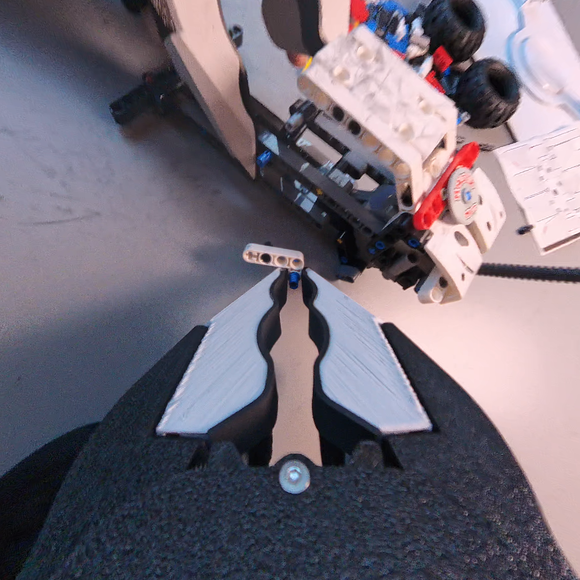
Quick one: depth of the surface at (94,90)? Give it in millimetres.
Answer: ~163mm.
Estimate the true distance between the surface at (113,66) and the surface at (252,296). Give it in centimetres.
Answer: ~17cm.
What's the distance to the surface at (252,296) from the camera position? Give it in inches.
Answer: ~4in.
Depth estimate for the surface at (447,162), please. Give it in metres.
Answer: ~0.12m.
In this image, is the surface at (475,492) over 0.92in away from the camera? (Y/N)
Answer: Y.
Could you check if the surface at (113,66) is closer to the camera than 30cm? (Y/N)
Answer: Y.
